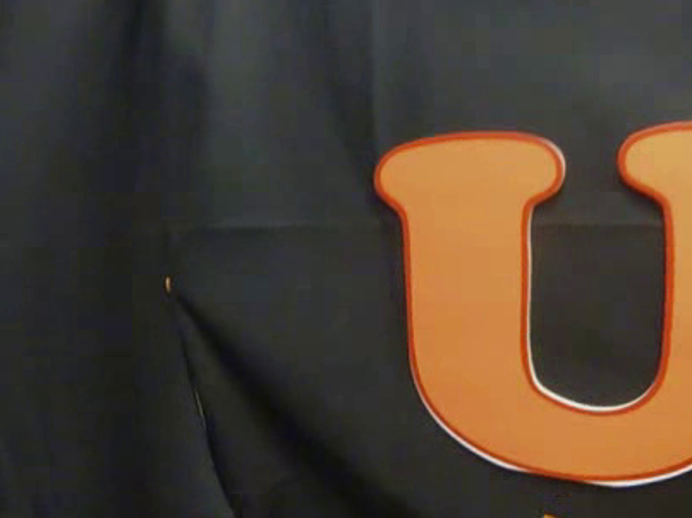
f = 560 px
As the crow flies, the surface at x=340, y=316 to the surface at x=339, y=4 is 29.8 centimeters.
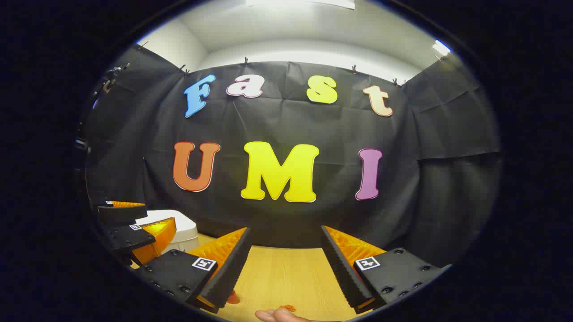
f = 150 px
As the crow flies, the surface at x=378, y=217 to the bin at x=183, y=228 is 95.3 centimeters.
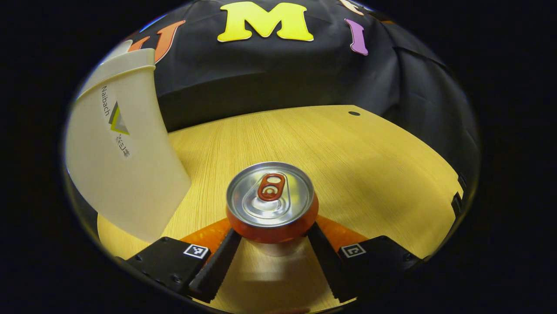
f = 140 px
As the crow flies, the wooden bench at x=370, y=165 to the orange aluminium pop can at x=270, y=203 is 25.3 centimeters.
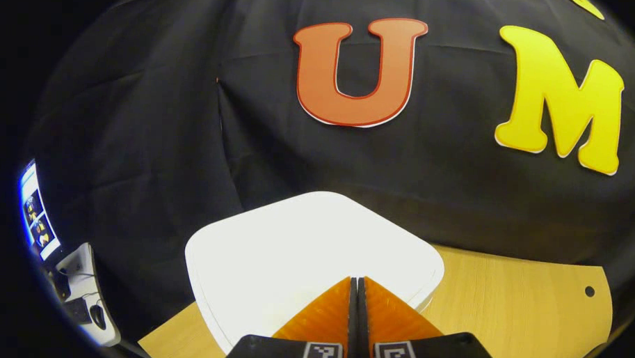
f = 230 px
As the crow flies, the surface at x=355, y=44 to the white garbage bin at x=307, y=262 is 44.4 centimeters.
